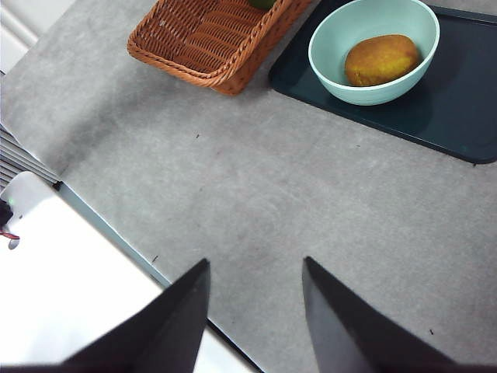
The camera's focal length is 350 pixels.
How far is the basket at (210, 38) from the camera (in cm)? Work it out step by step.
Real size ~ 19.5 cm
Edges: (126, 47), (273, 47)
Apparent size = 273 - 126 = 147 px
Depth = focal length * real size / apparent size = 350 * 19.5 / 147 = 46.4 cm
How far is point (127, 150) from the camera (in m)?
0.477
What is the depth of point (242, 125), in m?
0.427
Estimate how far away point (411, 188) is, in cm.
32.5
